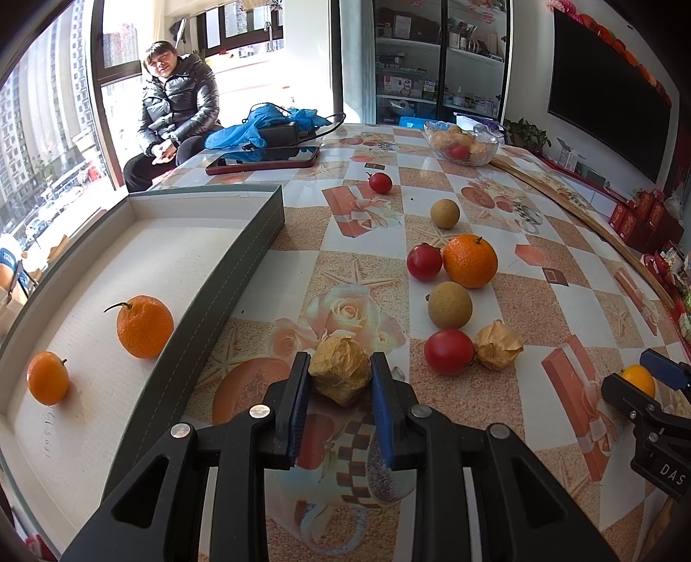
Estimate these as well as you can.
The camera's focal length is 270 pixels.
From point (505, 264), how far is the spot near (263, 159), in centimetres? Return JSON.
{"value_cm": 32.3}
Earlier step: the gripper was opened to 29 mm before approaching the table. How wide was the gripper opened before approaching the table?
29 mm
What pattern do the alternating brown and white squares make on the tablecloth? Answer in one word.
Checkered
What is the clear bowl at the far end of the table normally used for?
Holding food
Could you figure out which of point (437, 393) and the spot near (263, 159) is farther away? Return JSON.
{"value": "spot near (263, 159)"}
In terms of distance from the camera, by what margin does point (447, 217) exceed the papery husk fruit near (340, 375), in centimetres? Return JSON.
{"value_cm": 9.6}
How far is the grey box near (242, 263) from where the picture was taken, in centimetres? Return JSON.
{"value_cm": 15.6}
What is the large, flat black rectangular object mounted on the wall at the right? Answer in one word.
Television
